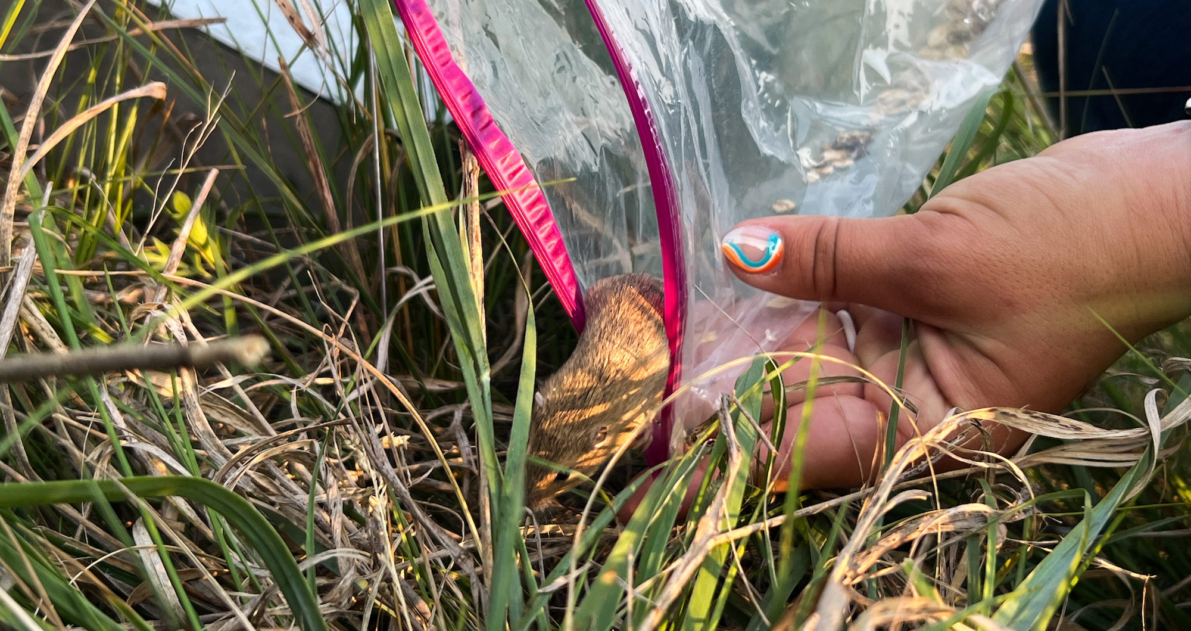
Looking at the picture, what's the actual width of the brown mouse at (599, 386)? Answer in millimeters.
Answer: 28 millimeters
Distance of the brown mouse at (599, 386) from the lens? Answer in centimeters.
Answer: 25.4 centimeters
